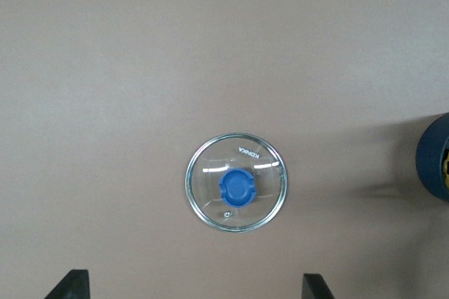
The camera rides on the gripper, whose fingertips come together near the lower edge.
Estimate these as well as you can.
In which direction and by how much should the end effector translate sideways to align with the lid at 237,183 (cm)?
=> Right 3.8 cm
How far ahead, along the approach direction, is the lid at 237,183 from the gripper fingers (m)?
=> 0.406 m
